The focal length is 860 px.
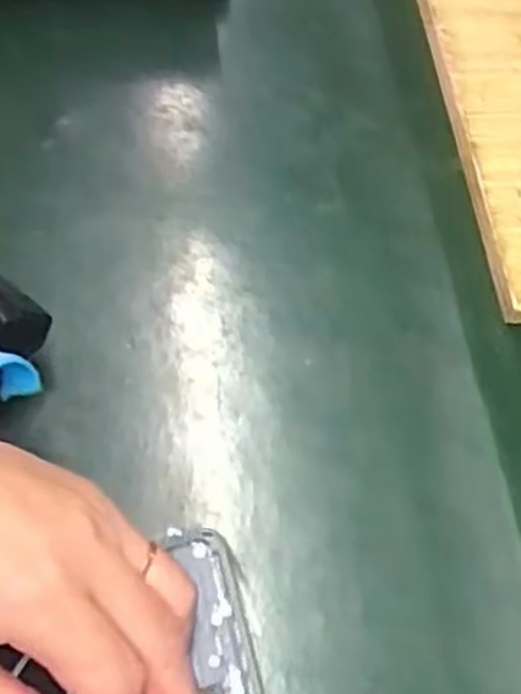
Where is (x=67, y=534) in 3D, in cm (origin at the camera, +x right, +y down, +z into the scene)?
(-5.9, 5.7, 28.2)

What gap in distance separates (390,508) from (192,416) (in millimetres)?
92

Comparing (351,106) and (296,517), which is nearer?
(296,517)

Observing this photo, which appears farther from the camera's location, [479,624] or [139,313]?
[139,313]

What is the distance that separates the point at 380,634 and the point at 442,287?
15.1 centimetres

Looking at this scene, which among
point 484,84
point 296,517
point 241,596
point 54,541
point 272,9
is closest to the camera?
point 54,541

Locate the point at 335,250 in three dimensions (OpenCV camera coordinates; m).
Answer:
(0.036, -0.047, 0.408)

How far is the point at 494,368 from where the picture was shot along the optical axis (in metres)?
0.389

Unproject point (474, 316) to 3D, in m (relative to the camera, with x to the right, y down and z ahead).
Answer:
(0.100, -0.014, 0.394)

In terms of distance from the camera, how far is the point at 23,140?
442 mm

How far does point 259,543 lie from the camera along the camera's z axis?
35.8cm

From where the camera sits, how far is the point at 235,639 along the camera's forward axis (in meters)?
0.321

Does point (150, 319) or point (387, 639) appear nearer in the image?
point (387, 639)

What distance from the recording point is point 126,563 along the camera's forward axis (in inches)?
11.46

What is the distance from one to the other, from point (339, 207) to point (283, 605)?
0.185m

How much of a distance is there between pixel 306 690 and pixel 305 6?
1.198 feet

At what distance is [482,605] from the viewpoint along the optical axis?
1.120 feet

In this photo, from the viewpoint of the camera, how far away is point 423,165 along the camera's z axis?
431 mm

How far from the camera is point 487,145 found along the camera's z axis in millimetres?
426

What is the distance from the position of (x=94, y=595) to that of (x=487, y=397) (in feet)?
0.619

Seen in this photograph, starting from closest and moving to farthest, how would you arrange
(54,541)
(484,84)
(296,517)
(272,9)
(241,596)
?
(54,541)
(241,596)
(296,517)
(484,84)
(272,9)

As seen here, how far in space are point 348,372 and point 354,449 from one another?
35 millimetres

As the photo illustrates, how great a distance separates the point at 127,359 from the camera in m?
0.387
